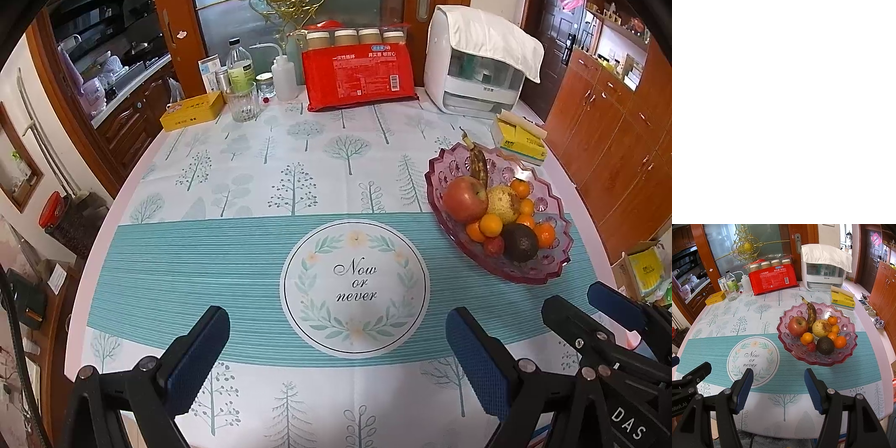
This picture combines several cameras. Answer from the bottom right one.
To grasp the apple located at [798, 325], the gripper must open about 7 cm.
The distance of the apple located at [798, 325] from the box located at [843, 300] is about 32 cm.
